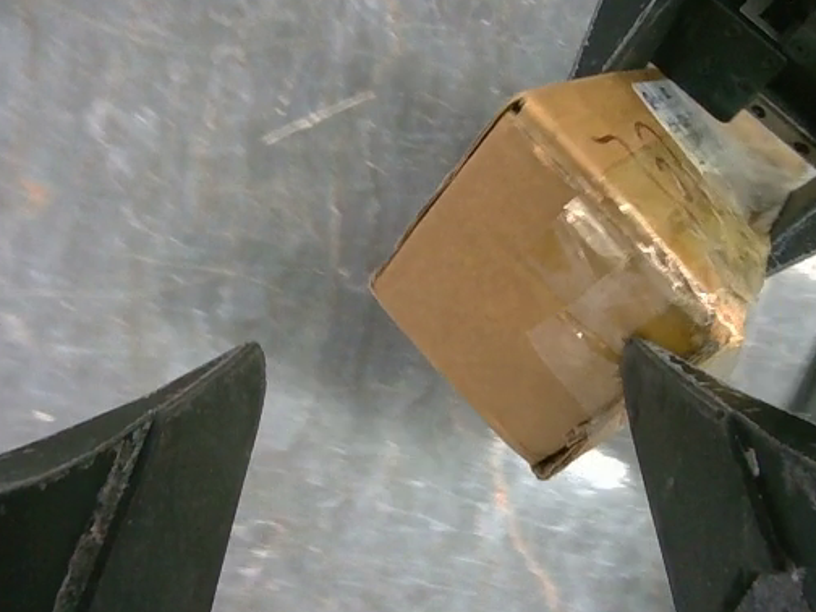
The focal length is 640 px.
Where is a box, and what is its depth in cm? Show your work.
Position in the image: (577, 233)
Edges: (484, 135), (702, 360)
Apparent span = √((702 - 484)² + (360 - 135)²) = 313 px
Actual span ≈ 7.0 cm
Distance = focal length · actual span / apparent span = 640 · 7.0 / 313 = 14.3 cm
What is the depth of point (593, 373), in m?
0.157
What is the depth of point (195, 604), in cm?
11.3
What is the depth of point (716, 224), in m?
0.165
